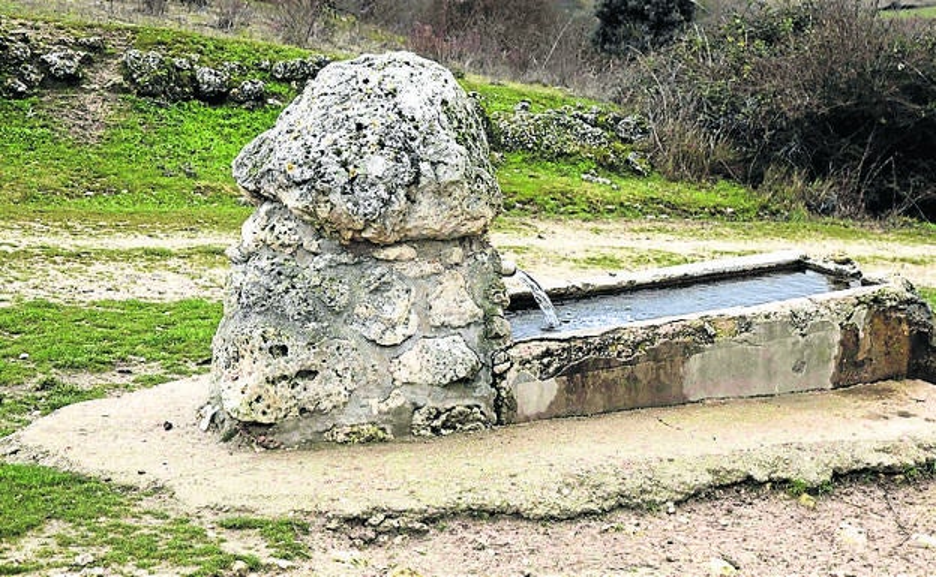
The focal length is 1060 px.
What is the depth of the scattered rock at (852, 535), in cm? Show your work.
Endpoints: (837, 536), (866, 536)
Real size ~ 13.6 cm
Apparent size = 866 - 837 = 29 px
Distance from the camera = focal length * real size / apparent size = 1060 * 13.6 / 29 = 497.1 cm
